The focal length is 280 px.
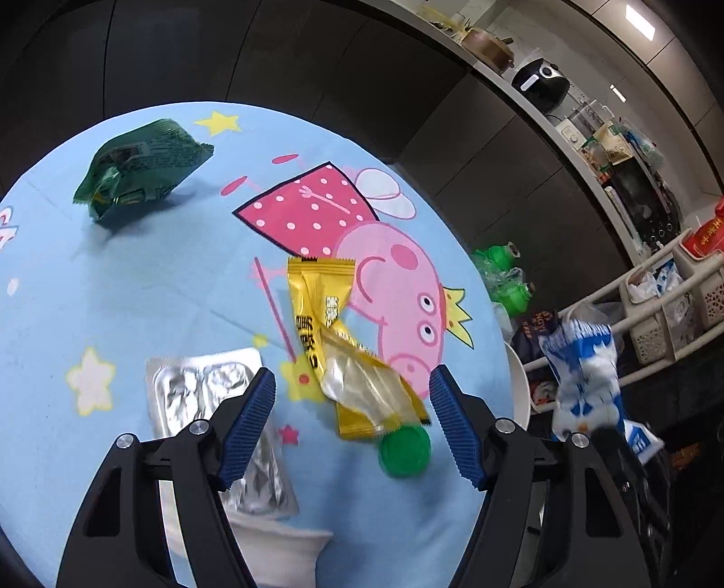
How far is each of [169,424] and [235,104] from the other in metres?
0.326

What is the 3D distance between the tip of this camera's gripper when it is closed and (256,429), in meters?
0.057

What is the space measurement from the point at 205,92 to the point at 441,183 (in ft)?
3.785

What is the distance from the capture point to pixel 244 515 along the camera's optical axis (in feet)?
0.339

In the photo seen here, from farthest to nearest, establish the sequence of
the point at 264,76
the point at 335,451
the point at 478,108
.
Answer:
the point at 478,108 → the point at 264,76 → the point at 335,451

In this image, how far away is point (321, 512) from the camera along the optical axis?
0.421 feet

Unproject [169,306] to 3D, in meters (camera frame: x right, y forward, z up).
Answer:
(-0.111, 0.140, -0.001)

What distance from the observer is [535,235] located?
1.034 m

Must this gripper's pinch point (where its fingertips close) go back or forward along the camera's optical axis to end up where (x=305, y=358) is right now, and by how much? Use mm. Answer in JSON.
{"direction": "forward", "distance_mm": 38}

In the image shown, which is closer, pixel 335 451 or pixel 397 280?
pixel 335 451

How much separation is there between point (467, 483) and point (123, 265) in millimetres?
296

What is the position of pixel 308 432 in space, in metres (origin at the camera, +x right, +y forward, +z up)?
(-0.027, 0.148, -0.075)

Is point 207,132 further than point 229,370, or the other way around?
point 207,132

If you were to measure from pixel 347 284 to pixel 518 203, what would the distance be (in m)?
1.211

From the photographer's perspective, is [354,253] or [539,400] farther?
[539,400]

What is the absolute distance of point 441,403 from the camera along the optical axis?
0.100m

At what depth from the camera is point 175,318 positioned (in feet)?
0.457

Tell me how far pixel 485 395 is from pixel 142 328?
0.268m

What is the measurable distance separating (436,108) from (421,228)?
1.238m

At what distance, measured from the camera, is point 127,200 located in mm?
130

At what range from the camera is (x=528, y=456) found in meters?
0.057

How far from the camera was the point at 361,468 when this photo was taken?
0.497ft

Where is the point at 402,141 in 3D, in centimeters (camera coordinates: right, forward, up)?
(24.0, 124.3, 83.7)

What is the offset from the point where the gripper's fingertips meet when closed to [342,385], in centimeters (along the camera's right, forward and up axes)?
(-0.7, 1.5, -0.9)

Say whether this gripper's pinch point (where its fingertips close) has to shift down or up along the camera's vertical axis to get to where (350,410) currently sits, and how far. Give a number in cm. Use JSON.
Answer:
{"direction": "down", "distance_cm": 2.4}

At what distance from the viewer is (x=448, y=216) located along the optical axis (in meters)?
1.338

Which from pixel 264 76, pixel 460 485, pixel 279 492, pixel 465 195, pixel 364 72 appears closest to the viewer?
pixel 279 492
